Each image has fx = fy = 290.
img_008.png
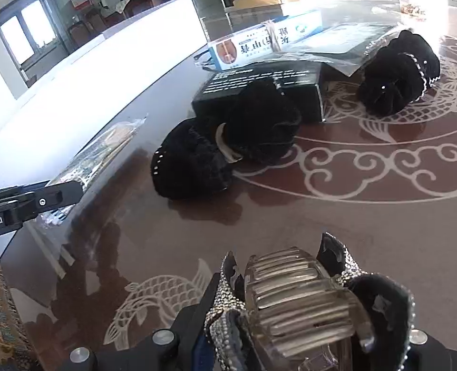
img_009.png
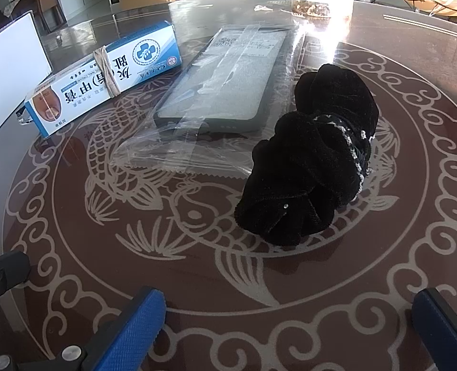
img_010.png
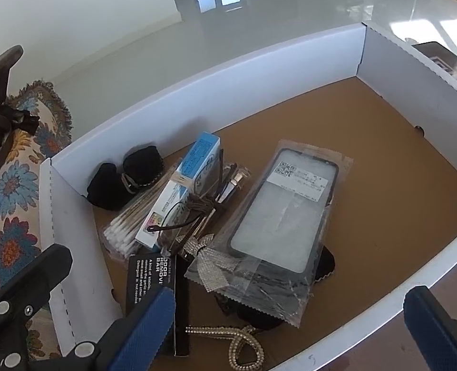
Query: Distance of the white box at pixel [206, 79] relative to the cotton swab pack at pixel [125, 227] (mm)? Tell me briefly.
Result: approx 196 mm
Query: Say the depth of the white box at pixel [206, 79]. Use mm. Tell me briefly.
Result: The depth is 334 mm.
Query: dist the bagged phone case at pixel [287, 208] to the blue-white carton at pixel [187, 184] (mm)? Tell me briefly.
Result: I get 107 mm.
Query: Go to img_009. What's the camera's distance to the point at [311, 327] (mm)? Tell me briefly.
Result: Depth: 106 mm.
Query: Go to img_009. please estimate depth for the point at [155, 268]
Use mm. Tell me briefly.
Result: Roughly 136 mm.
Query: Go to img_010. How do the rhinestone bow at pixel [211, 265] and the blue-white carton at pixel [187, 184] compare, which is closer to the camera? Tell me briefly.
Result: The rhinestone bow is closer to the camera.
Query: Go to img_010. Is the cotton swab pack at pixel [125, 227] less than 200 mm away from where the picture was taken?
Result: No.
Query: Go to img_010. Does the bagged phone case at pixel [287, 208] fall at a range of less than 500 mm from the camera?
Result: Yes.
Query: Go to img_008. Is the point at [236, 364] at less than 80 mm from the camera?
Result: Yes.
